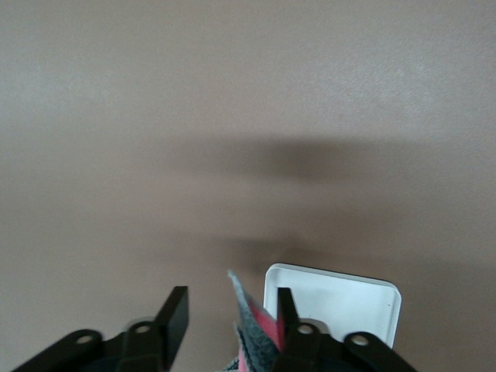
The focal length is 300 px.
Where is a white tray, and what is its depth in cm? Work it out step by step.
Position in the image: (343, 304)
Edges: (264, 294), (398, 316)
Span in the image = √((398 − 264)² + (316 − 294)²) = 136 px
Actual span ≈ 10.3 cm
Depth = focal length × actual span / span in the image = 300 × 10.3 / 136 = 22.7 cm
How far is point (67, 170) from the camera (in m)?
0.286
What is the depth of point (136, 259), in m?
0.286
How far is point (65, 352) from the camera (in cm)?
9.9
